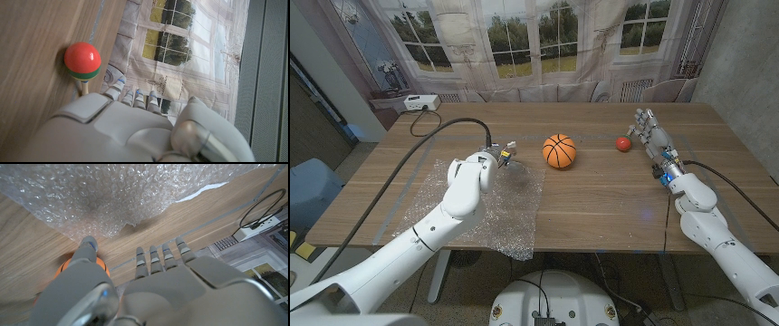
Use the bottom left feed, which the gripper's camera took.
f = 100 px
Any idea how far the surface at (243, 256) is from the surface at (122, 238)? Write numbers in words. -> twenty-two inches
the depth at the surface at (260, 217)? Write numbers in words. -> seventeen inches
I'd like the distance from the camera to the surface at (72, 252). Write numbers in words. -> nine inches
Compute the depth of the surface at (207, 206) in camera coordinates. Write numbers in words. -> ten inches
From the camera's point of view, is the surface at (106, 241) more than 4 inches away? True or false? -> true
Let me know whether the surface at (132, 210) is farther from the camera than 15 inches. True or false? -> false
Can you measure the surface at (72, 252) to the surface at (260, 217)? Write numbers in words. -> twenty-nine inches
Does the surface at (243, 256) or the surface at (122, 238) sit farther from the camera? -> the surface at (243, 256)
